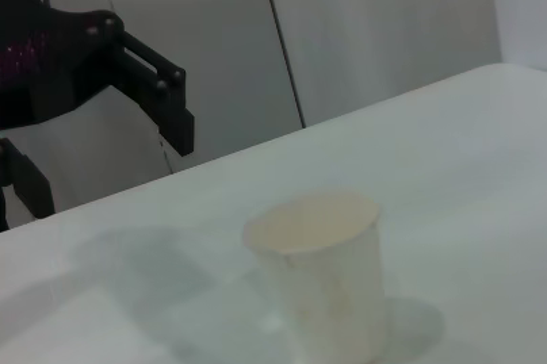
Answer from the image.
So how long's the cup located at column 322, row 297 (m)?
0.097
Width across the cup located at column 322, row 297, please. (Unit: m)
0.058
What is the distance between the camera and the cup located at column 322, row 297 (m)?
0.405
